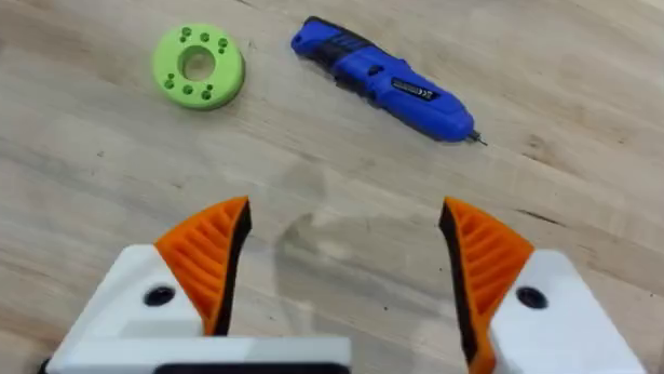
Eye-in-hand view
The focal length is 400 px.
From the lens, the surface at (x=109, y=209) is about 405 mm away.
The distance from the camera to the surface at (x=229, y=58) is 405 mm.
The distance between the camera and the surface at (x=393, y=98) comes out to 396 mm.
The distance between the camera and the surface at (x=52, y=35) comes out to 414 mm.
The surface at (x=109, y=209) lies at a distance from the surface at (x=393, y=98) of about 310 mm.
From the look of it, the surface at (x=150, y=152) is 412 mm from the camera.
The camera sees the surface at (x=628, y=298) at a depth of 434 mm.
